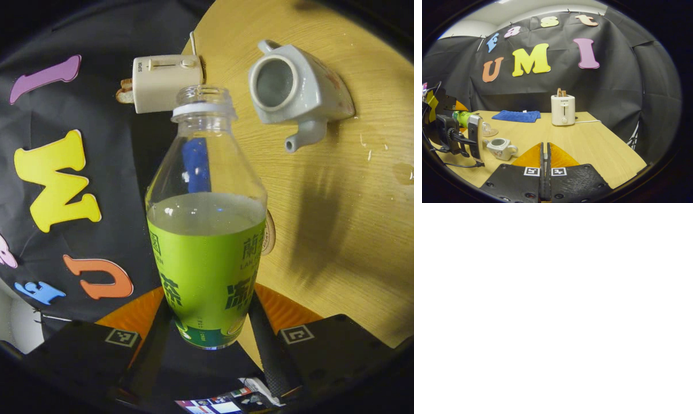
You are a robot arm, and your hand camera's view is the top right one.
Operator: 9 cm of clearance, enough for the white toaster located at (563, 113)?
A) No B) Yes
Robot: A)
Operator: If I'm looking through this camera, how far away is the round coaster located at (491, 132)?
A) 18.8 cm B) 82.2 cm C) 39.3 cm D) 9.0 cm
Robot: C)
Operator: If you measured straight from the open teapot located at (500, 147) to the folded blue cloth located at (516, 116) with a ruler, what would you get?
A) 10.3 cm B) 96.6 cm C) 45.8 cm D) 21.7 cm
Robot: C)
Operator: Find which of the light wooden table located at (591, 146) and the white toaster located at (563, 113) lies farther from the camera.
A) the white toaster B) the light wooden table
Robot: A)
